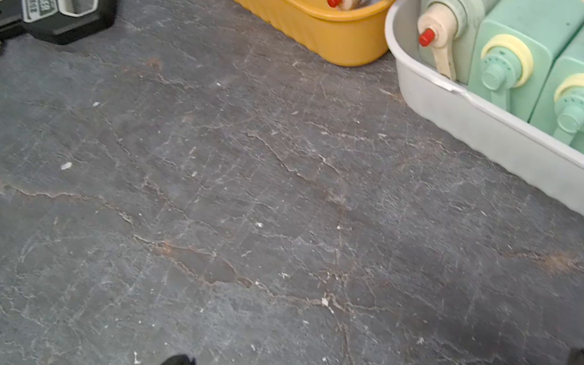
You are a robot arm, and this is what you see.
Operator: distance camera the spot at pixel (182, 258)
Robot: 29.0 cm
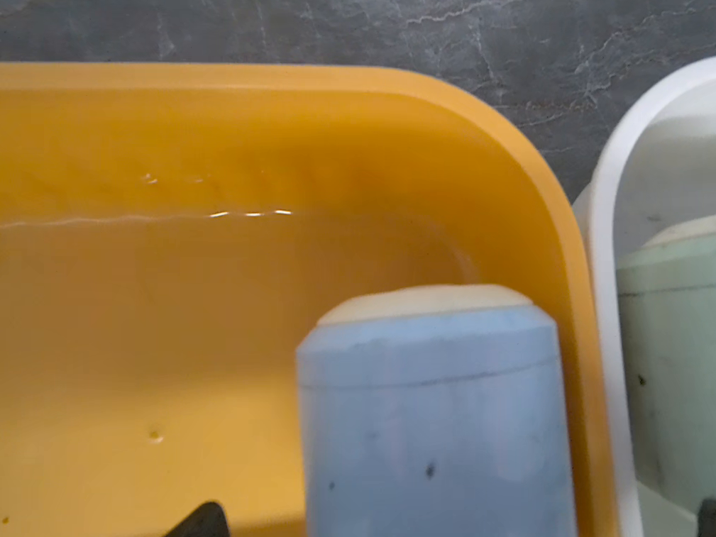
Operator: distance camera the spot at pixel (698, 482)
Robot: 9.0 cm
